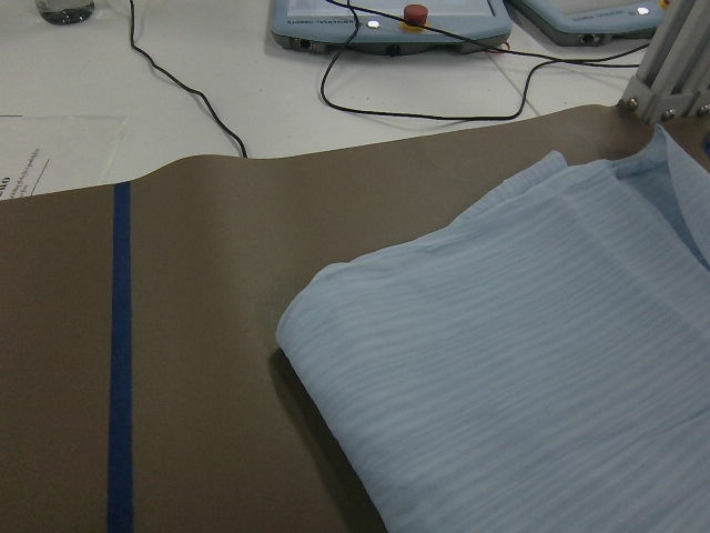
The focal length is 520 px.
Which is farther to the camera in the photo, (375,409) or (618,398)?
(618,398)

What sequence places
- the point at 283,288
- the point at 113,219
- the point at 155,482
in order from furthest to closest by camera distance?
the point at 113,219 → the point at 283,288 → the point at 155,482

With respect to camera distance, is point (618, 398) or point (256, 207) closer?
point (618, 398)

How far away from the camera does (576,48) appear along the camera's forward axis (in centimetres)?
66.2

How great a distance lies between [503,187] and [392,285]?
111 mm

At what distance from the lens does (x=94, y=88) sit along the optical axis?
1.908 ft

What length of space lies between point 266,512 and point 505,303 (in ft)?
0.52

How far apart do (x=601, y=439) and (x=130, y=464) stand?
207 millimetres

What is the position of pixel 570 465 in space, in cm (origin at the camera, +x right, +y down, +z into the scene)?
(9.4, 8.5, 22.4)

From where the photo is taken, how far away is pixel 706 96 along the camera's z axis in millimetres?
373

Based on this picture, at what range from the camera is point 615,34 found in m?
0.66

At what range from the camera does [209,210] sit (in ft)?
1.03

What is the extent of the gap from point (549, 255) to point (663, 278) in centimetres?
6.3

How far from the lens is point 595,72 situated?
0.63m

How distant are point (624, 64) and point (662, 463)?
22.53 inches

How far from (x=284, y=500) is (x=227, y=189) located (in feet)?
0.63

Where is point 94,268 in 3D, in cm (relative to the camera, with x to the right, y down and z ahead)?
(-14.4, -0.1, 28.6)

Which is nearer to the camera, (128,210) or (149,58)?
(128,210)

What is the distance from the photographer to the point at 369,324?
247 millimetres

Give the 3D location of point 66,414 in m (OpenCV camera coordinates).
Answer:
(-0.131, 0.066, 0.232)

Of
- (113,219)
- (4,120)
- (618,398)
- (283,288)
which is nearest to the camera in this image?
(618,398)

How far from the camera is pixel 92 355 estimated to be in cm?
25.2

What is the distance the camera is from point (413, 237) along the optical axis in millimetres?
310
